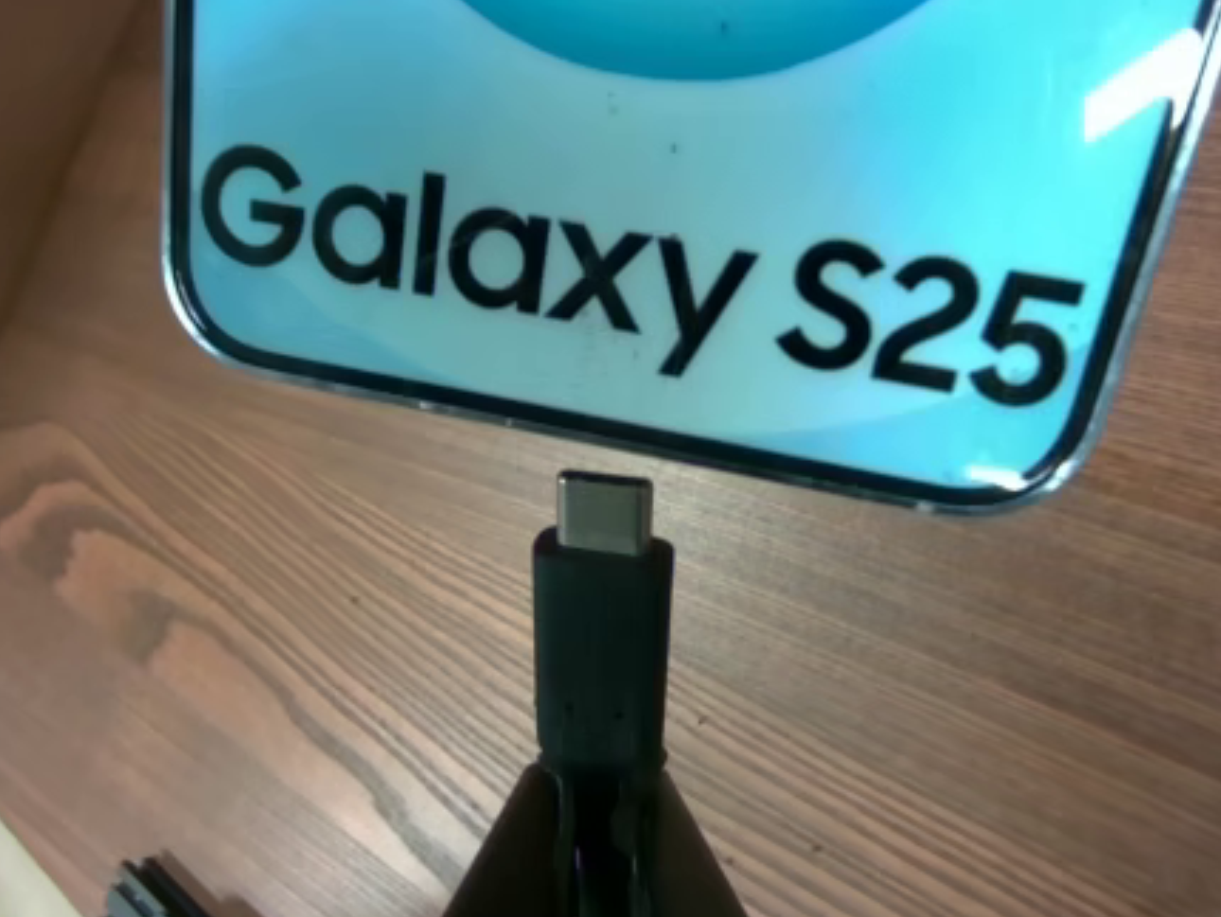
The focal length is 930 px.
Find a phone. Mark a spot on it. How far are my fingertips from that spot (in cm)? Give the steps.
Where the fingertips would meet: pixel (596, 806), depth ≈ 9.5 cm
Phone: pixel (716, 214), depth ≈ 6.4 cm
Ahead = object depth - fingertip depth = 6.4 - 9.5 = -3.1 cm
Right of the fingertips ≈ 0.8 cm
Down from the fingertips ≈ -5.2 cm
Total distance = sqrt(ahead^2 + right^2 + down^2) = sqrt((-3.1)^2 + 0.8^2 + (-5.2)^2) = 6.1 cm
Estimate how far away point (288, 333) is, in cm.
7.1
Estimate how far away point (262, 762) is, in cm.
48.4
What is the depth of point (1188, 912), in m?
0.280
